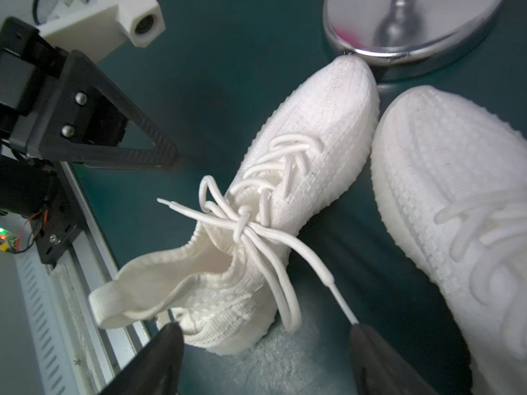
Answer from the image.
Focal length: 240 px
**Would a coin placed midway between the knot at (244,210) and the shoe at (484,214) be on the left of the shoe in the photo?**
Yes

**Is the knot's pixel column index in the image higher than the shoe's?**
No

